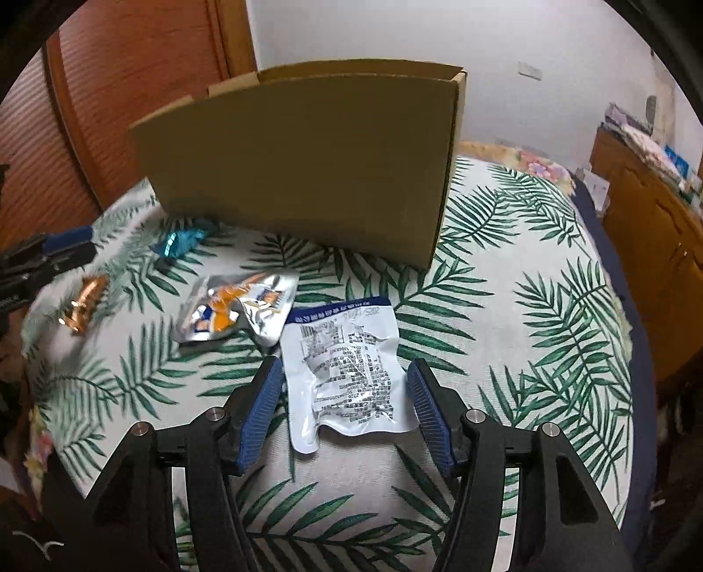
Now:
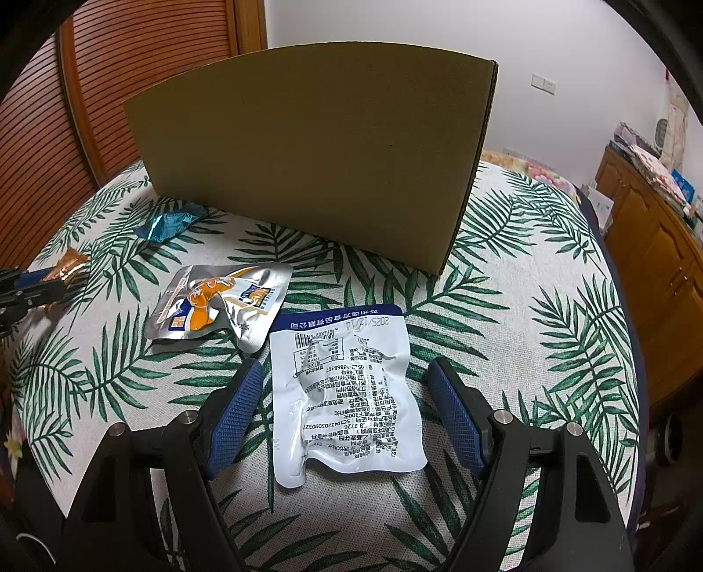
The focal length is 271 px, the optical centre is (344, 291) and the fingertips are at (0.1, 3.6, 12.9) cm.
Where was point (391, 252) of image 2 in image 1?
[383, 253]
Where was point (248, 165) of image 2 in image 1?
[251, 185]
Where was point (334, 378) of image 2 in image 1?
[337, 358]
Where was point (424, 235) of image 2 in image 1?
[410, 236]
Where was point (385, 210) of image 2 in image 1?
[374, 217]
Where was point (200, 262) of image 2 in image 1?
[216, 273]
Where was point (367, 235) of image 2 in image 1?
[361, 239]
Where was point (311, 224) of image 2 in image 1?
[311, 232]
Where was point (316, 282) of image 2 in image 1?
[320, 283]
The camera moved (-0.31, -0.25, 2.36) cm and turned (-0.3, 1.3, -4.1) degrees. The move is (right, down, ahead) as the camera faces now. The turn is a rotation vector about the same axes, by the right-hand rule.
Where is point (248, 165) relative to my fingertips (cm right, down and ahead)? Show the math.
Same point in image 1: (251, 185)
Lens distortion: too large to triangulate
Depth by eye ≈ 15.5 cm
Right of the camera ≈ -6.2 cm
Down from the camera ≈ -8.2 cm
Offset = (right, down, depth) - fingertips = (-6.2, -8.2, 15.5) - (0.1, 3.6, 12.9) = (-6.3, -11.8, 2.6) cm
Would the fingertips close on that exact spot? no
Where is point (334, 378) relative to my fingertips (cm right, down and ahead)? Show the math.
Same point in image 1: (337, 358)
Lens distortion: small
Corrected for the turn = (337, 358) rotated by (0.3, -1.3, 4.1) degrees = (326, 356)
Parallax in y = 356 - 378 = -22 px
Pixels from centre = 356 - 291 = 65 px
Depth = (focal length * move down - pixels from centre * move ahead) / parallax = (271 * (-0.25) - 65 * 2.36) / (-22) = (-67.75 - 153.4) / (-22) = -221.15 / (-22) = 10.1 cm
Right of the camera = (x - centre x) * depth / focal length = (334 - 344) * 10.1 / 271 = -0.4 cm
Down from the camera = (y - centre y) * depth / focal length = (378 - 291) * 10.1 / 271 = 3.2 cm
Offset = (right, down, depth) - fingertips = (-0.4, 3.2, 10.1) - (0.1, 3.6, 12.9) = (-0.5, -0.4, -2.8) cm
Would the fingertips close on that exact spot? maybe
